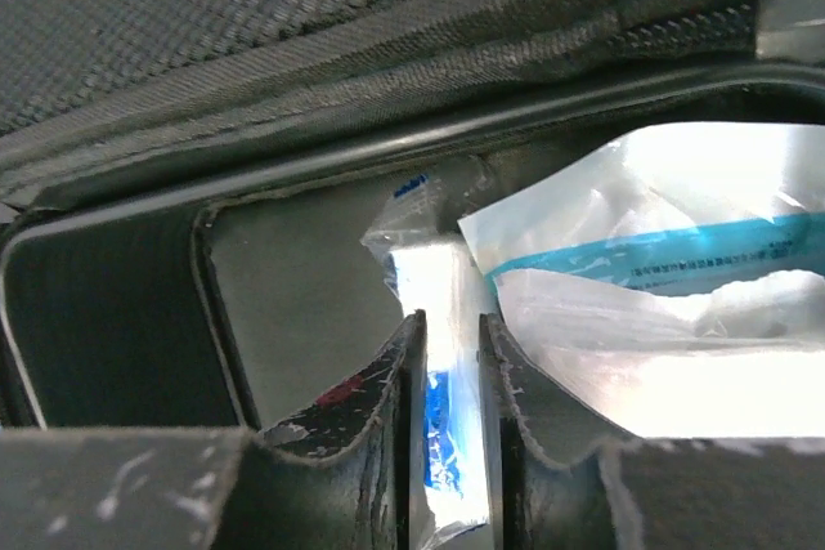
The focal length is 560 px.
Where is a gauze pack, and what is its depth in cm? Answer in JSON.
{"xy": [700, 201], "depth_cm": 13.4}
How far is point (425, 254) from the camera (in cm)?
15.8
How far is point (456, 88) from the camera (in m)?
0.086
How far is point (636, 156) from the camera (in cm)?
13.4
